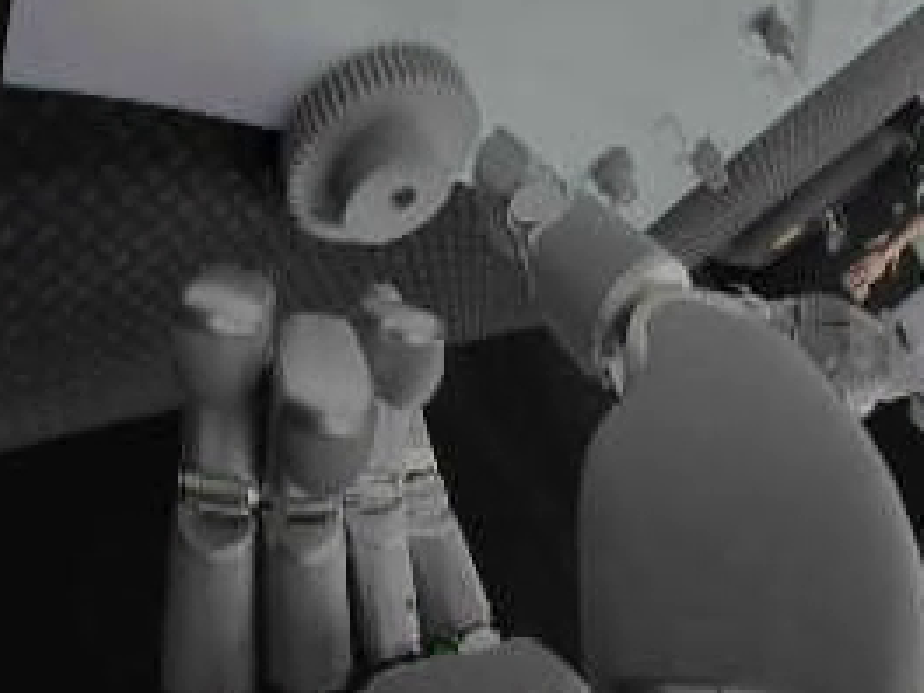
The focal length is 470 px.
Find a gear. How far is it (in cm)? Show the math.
Pixel: (379, 134)
Edge pixels: (297, 224), (458, 63)
Size in the image = √((458 - 297)² + (224 - 63)²) = 228 px
True size ≈ 5.9 cm
Distance from the camera = focal length · true size / size in the image = 470 · 5.9 / 228 = 12.2 cm
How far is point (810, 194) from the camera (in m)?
1.19
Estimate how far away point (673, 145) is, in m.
0.26
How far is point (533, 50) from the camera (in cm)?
13.8
